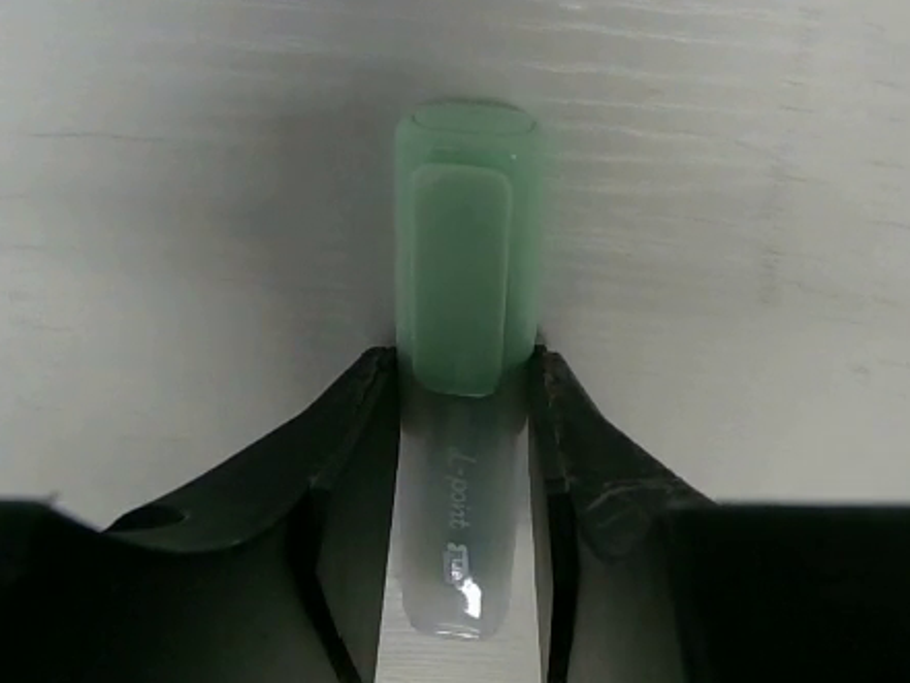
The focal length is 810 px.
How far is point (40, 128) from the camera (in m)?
0.12
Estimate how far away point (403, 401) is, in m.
0.14
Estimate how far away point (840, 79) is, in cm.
12.6
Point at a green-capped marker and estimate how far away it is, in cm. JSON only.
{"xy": [471, 161], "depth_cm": 11.9}
